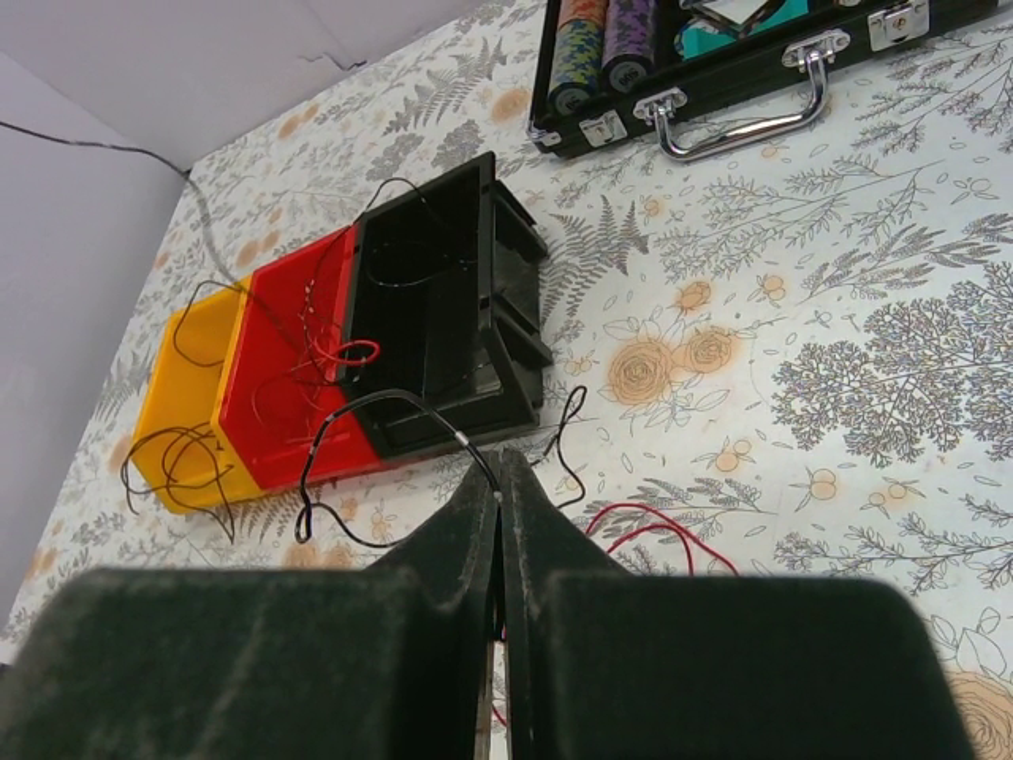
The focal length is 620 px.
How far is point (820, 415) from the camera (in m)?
0.307
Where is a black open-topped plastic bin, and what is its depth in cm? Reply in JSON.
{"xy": [448, 254], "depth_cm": 48.1}
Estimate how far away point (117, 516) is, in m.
0.639
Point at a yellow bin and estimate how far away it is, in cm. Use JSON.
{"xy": [192, 372], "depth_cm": 56.7}
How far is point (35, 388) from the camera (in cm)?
77.8
